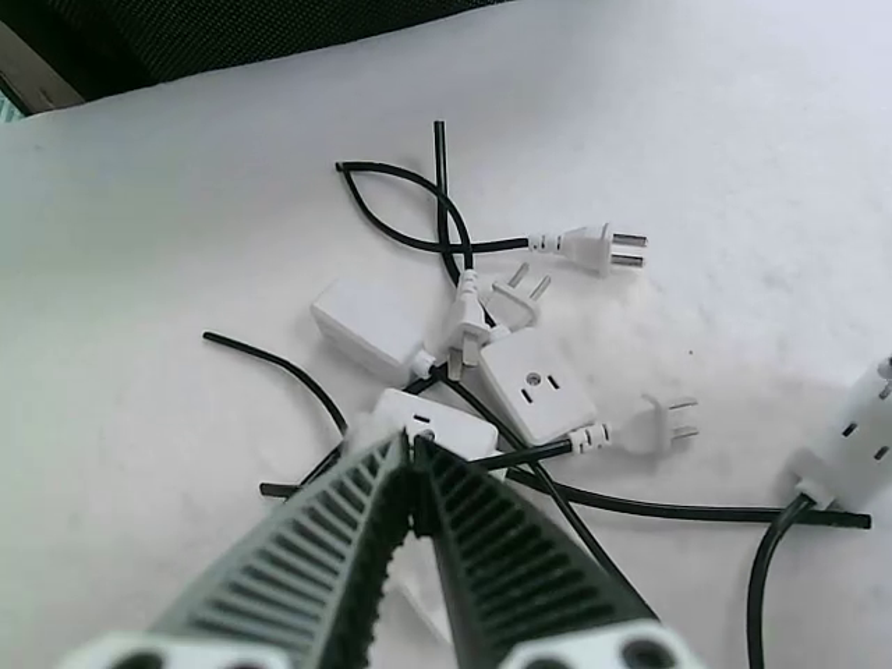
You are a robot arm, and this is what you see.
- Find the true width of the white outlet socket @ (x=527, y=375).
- Roughly 29 mm.
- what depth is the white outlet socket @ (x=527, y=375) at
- Roughly 232 mm.
